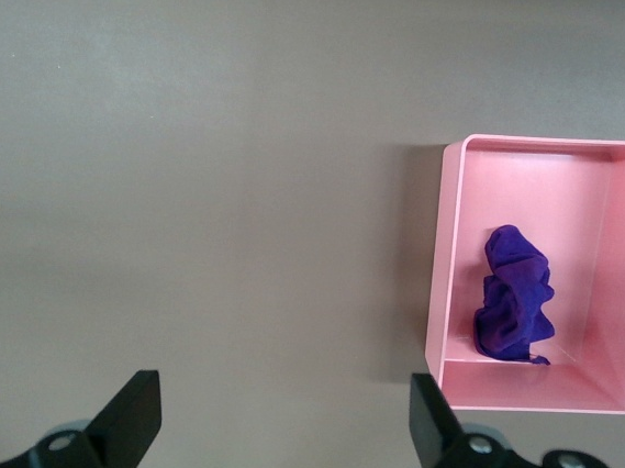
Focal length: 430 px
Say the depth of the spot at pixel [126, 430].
About 12.4 cm.
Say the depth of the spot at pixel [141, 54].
About 52.7 cm.
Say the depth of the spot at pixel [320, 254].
About 57.5 cm.
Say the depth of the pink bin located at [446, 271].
About 49.8 cm.
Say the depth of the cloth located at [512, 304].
About 51.0 cm.
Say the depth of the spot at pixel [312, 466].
About 64.4 cm.
